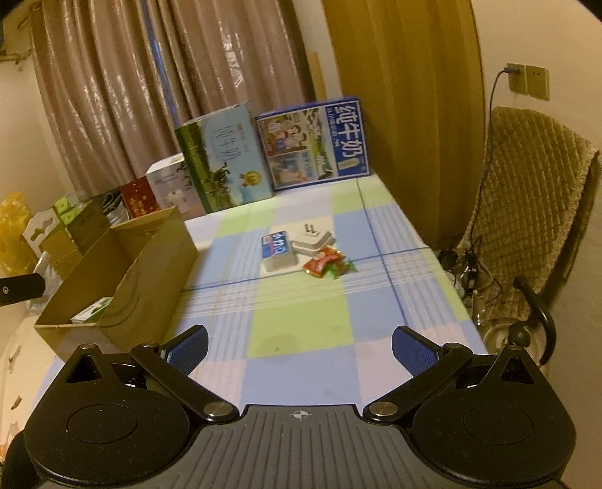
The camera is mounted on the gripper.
The surface at column 449, row 151 appears at a camera distance of 820 mm.
From the viewpoint of this photo, the surface at column 164, row 272 is 477 mm away.
Comparing the surface at column 96, row 312 and the surface at column 169, row 86, the more distant object is the surface at column 169, row 86.
The distance between the camera and the surface at column 257, row 93 comes out to 1387 mm.
Between the surface at column 333, row 423 and the surface at column 285, row 278, the lens is nearest to the surface at column 333, row 423.
